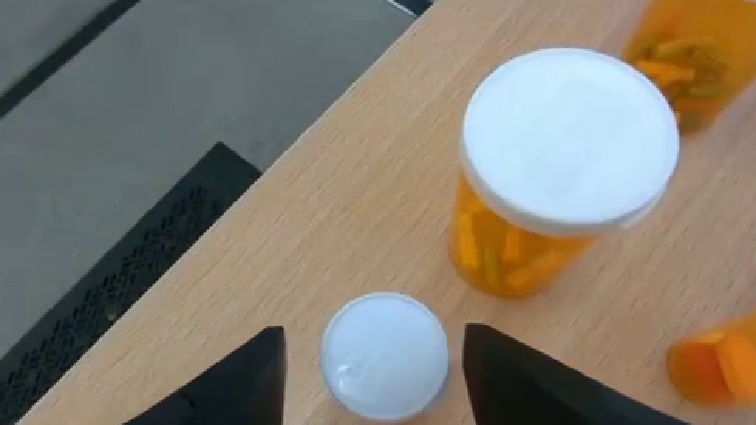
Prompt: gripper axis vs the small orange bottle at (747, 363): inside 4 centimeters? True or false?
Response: false

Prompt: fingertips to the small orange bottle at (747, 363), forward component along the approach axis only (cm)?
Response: about 0.7 centimeters

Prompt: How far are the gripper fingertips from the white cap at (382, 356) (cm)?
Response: about 1.1 centimeters

